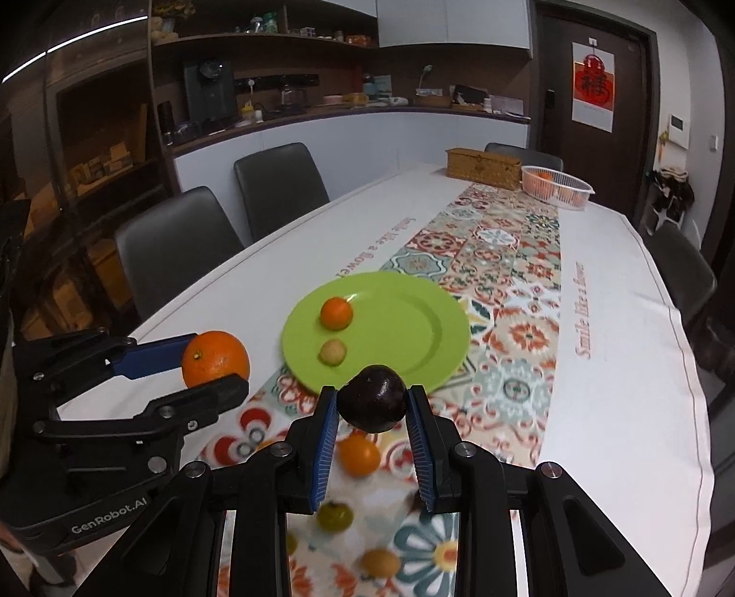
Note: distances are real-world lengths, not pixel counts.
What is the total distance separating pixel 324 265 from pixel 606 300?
49.5 cm

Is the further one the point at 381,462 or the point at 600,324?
the point at 600,324

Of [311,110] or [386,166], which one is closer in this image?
[311,110]

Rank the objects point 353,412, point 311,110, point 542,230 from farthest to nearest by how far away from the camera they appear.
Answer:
point 311,110, point 542,230, point 353,412

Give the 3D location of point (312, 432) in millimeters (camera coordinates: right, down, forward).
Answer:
(-17, 41, 84)

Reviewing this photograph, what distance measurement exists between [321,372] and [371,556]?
7.42 inches

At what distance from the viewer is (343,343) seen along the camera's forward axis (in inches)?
13.45

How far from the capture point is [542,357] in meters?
0.302

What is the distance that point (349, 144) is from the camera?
56.99 inches

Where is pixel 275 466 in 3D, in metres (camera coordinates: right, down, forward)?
(-0.025, 0.045, 0.066)

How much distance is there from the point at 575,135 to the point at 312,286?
2.274 m

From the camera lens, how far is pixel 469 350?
0.324 metres

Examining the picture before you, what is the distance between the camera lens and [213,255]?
0.828 meters

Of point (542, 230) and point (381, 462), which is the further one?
point (542, 230)

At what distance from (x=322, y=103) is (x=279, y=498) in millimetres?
2044

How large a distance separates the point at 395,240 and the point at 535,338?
32.0cm

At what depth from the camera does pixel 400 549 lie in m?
0.162

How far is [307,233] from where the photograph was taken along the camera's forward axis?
24.08 inches

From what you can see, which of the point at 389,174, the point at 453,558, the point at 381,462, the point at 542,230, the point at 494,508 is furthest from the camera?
the point at 389,174

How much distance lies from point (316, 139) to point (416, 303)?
1207 millimetres

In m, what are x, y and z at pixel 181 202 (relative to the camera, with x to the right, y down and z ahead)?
(-0.575, -0.305, 0.744)

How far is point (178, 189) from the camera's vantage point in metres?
0.815

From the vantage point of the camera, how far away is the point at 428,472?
69mm
